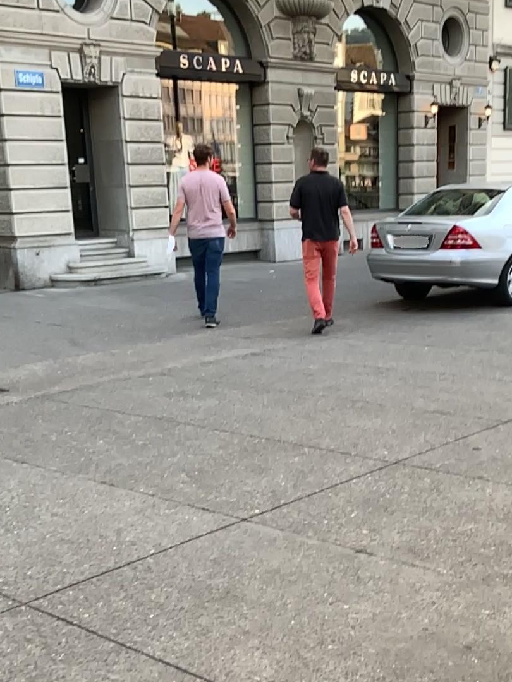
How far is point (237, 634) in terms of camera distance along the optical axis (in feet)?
10.8

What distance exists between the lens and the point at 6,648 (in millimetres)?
3256

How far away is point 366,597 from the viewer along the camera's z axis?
353cm

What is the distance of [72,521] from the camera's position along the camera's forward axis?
4495 mm

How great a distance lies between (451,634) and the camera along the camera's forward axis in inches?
125

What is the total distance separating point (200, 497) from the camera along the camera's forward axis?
474cm
